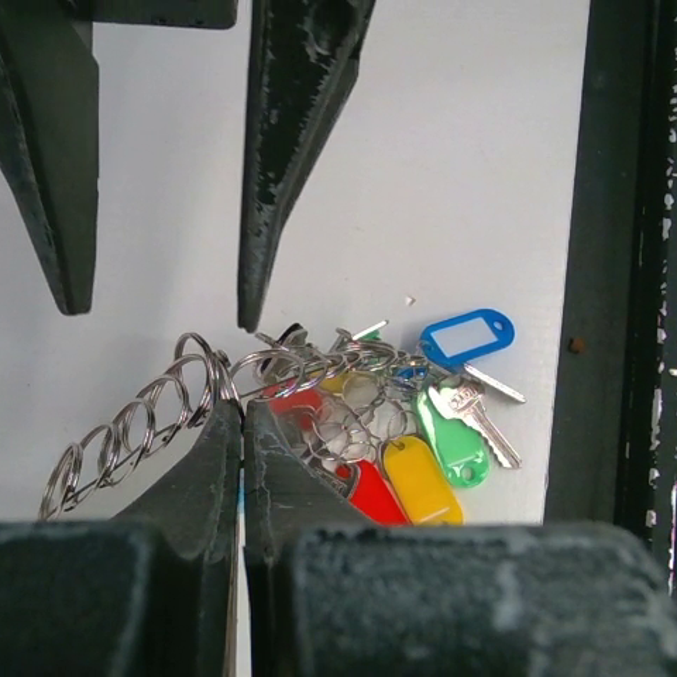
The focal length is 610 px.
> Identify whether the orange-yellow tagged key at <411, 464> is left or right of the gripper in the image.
right
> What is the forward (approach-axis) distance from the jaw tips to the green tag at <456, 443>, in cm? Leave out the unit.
5.8
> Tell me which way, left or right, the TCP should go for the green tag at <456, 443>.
right
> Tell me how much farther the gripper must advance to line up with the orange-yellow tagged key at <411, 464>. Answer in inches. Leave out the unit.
2.0
